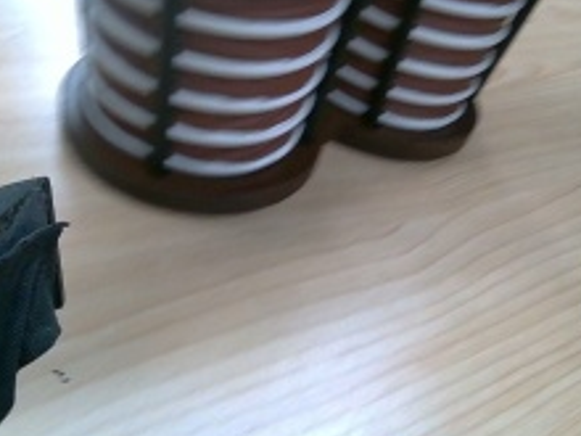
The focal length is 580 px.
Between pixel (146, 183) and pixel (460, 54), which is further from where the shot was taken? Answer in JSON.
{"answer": "pixel (460, 54)"}
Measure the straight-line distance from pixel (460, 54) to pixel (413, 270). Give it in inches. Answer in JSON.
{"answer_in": 3.7}
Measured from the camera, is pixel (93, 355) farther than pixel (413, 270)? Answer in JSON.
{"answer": false}
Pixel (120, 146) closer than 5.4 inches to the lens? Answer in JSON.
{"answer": false}
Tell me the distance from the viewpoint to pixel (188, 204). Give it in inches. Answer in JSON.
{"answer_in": 8.0}
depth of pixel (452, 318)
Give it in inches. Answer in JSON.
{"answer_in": 8.0}
